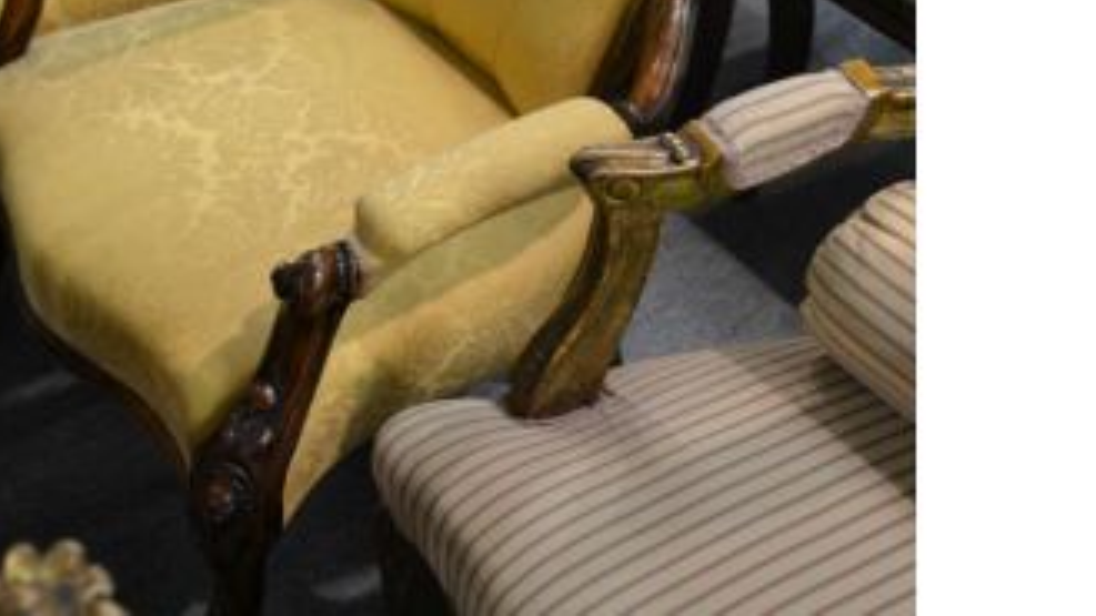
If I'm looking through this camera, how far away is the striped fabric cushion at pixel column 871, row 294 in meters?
2.37 metres
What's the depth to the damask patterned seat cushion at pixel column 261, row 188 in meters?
2.59 metres
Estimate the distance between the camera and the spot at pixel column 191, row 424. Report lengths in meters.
2.45 metres
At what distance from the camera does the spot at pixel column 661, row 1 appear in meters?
2.61 metres
